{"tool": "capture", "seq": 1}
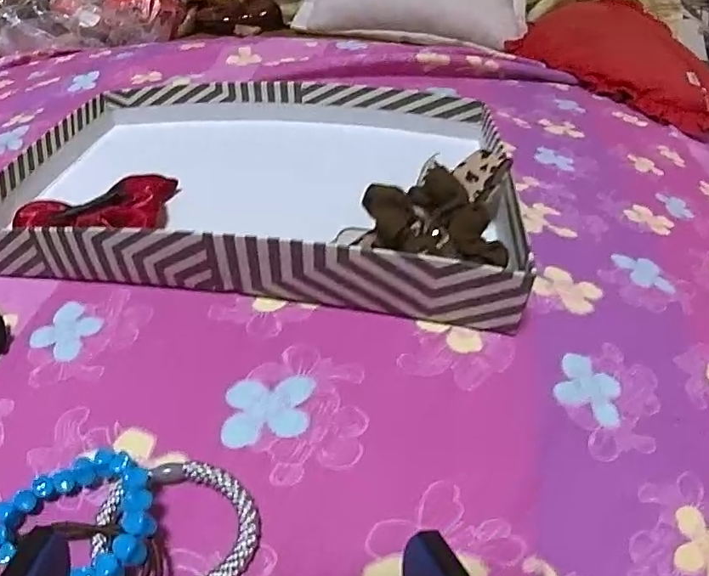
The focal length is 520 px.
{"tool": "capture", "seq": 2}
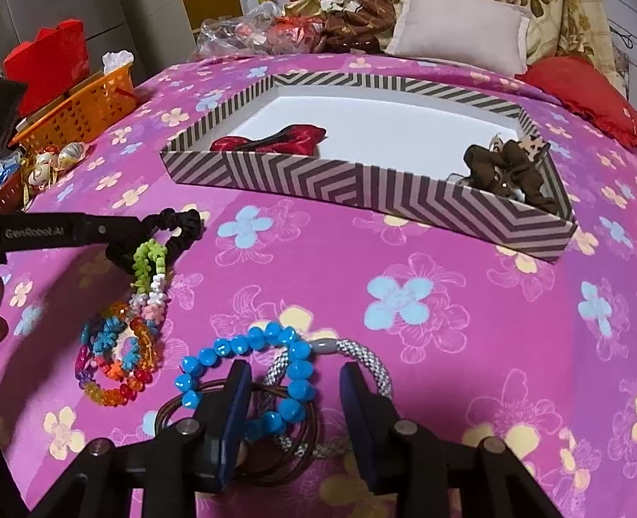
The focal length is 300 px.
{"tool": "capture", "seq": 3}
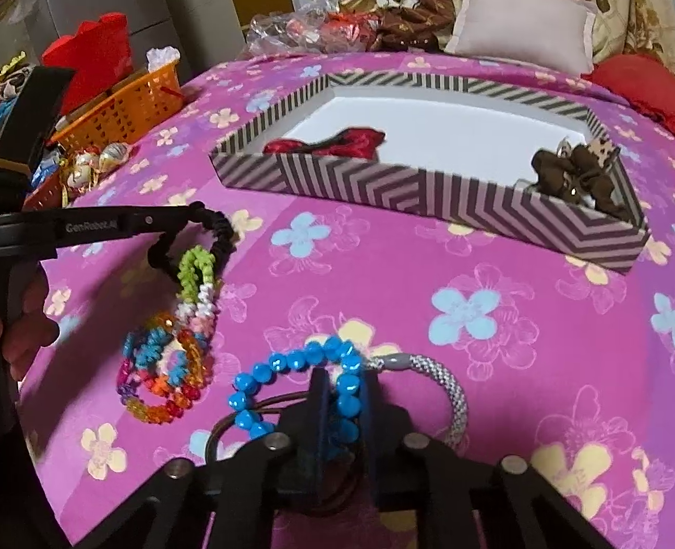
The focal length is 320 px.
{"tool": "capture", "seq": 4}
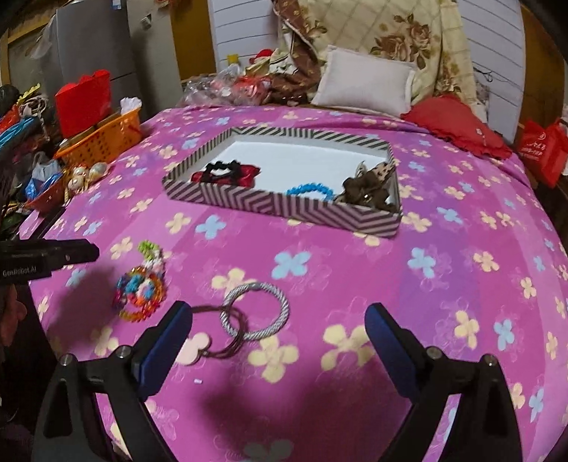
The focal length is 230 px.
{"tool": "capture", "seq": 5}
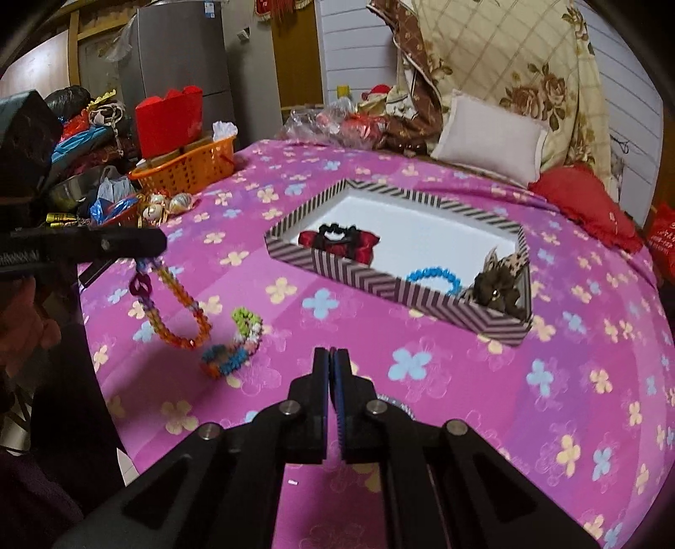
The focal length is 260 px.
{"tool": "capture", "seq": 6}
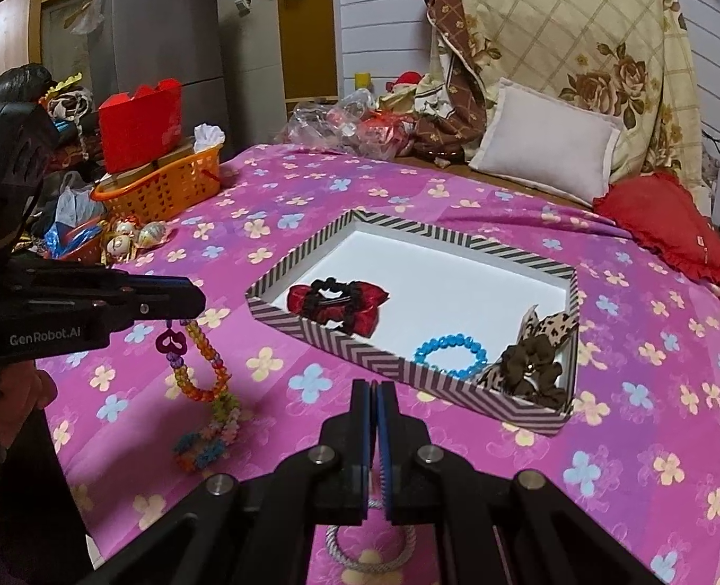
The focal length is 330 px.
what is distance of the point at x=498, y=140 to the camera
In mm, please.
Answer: 814mm
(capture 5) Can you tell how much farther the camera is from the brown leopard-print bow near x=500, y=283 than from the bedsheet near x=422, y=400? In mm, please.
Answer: 43mm
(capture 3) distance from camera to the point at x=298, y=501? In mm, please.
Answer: 60mm
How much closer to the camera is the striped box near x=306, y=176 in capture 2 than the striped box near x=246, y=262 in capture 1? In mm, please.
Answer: 37mm
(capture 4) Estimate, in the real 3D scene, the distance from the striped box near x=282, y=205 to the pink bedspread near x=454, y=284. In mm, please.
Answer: 215mm
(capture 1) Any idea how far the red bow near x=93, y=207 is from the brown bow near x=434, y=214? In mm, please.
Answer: 197mm
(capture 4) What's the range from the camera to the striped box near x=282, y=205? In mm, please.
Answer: 260mm
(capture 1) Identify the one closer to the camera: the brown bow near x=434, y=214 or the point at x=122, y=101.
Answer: the brown bow near x=434, y=214
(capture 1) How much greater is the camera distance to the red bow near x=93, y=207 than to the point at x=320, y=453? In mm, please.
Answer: 99mm
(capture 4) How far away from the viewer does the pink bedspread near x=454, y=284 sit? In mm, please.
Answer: 189mm
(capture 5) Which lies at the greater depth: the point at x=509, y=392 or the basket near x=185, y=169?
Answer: the basket near x=185, y=169
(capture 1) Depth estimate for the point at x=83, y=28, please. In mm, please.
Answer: 843mm
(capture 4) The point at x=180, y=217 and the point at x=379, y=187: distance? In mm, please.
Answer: 263mm
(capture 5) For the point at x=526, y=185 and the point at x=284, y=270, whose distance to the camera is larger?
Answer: the point at x=526, y=185
